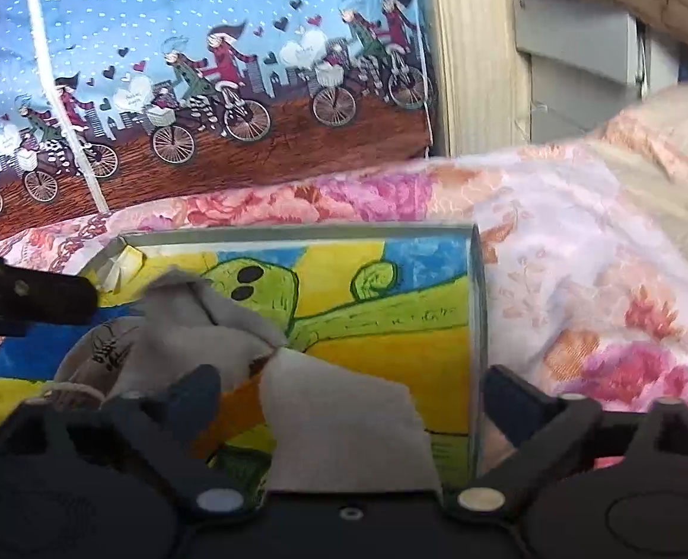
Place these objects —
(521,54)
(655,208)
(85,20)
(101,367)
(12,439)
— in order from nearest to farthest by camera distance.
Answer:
(12,439), (101,367), (655,208), (85,20), (521,54)

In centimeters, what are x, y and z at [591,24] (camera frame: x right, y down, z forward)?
(38.2, -39.6, 52.1)

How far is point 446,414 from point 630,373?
114 mm

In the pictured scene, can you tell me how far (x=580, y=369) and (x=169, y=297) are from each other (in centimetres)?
21.9

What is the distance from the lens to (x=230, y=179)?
0.94 m

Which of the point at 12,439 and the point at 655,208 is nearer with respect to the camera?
the point at 12,439

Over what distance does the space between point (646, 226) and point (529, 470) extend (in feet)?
1.22

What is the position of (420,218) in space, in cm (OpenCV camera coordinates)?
(7.0, -5.6, 39.8)

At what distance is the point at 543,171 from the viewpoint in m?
0.41

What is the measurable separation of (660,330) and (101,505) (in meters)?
0.30

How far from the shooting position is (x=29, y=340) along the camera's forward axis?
11.48 inches

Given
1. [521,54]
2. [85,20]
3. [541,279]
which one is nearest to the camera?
[541,279]

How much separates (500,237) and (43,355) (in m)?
0.39

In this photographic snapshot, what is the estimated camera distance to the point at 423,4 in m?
0.80

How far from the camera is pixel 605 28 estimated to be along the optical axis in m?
0.49

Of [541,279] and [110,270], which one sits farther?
[110,270]

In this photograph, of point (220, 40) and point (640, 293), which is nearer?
point (640, 293)

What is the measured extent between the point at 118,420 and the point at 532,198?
38.9cm

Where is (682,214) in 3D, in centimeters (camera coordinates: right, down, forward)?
(34.0, -6.4, 34.5)

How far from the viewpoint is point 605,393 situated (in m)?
0.21

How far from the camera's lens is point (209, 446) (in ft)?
0.70

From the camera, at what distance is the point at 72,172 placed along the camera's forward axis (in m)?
0.86

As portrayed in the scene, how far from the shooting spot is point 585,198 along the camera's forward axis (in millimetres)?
369
